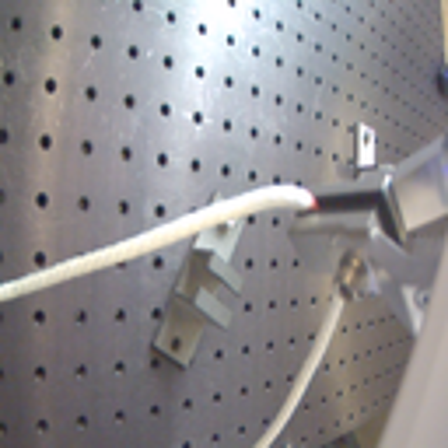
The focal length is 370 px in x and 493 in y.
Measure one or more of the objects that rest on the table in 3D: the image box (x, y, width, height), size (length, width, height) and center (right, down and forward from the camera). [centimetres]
- metal bracket: [154, 220, 91, 148], [8.4, 3.0, 2.8], [-1.0, 3.0, 23.1] cm

